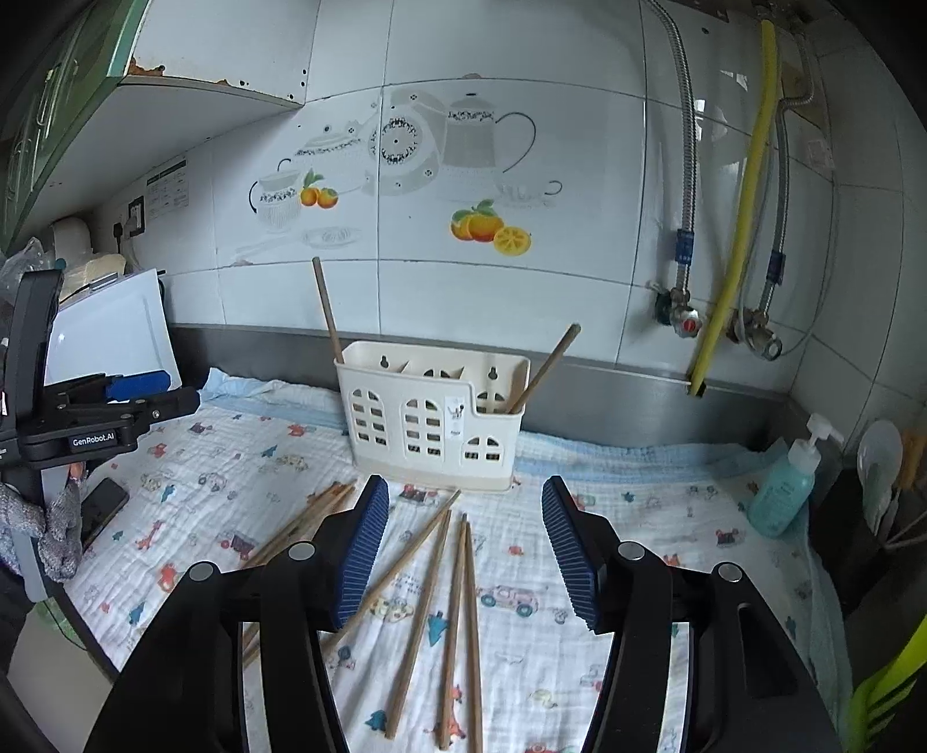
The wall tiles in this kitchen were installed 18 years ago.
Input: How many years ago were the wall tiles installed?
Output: The wall tiles were installed 18 years ago.
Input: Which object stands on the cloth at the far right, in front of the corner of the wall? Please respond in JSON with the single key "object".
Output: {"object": "pump bottle"}
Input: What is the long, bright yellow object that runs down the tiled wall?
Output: It is a yellow hose or pipe.
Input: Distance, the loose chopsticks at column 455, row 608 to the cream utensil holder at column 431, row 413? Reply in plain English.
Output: Straight-line distance, the loose chopsticks at column 455, row 608 to the cream utensil holder at column 431, row 413: 18.2 centimeters.
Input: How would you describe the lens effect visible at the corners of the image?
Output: Wide-angle distortion with dark corners.
